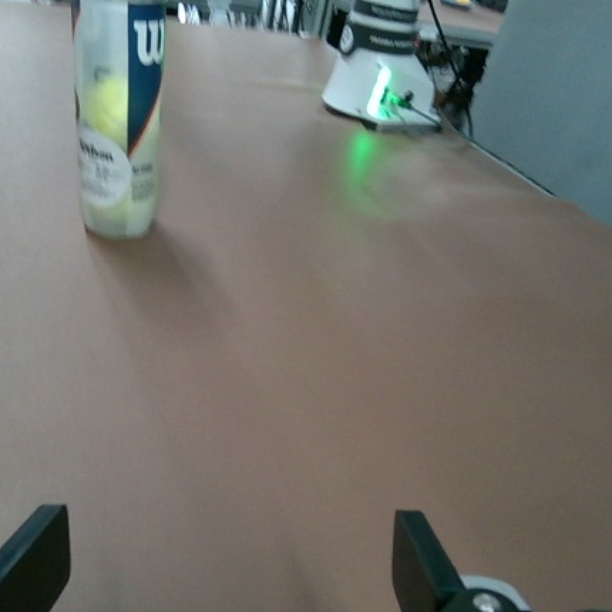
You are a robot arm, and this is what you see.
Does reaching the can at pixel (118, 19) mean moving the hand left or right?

Left.

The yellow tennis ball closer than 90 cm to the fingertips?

Yes.

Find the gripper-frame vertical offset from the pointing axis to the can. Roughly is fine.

28 cm up.

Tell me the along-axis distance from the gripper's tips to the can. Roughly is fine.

Roughly 27 cm.

